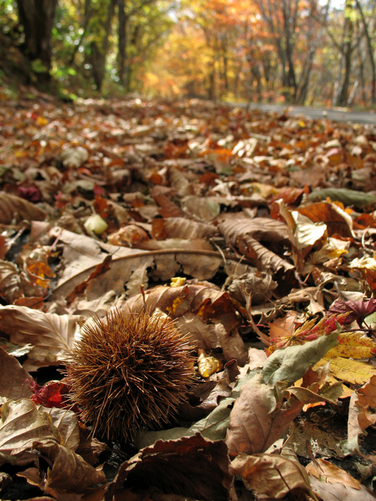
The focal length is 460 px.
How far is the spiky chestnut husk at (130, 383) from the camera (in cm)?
19.5
